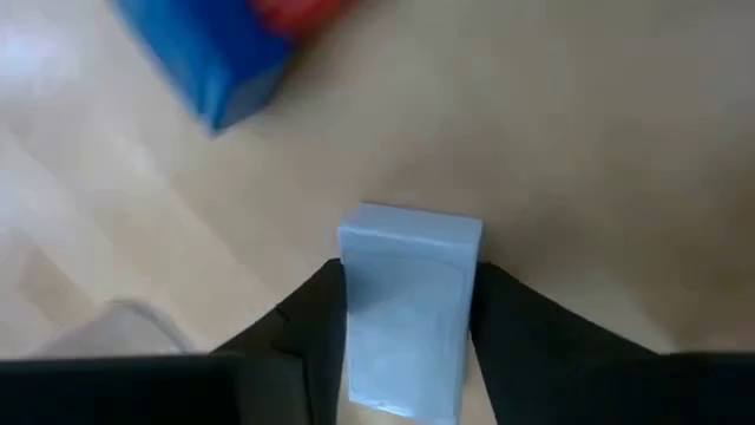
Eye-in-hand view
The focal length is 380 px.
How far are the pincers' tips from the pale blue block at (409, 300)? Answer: 1.9 centimeters
